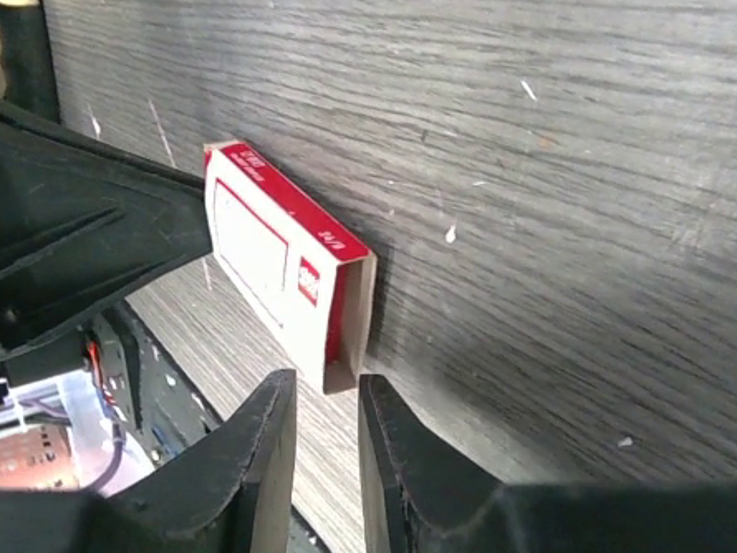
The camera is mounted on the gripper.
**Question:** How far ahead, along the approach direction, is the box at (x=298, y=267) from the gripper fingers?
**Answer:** 23 millimetres.

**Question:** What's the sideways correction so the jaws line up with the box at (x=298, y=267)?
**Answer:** Left by 6 millimetres.

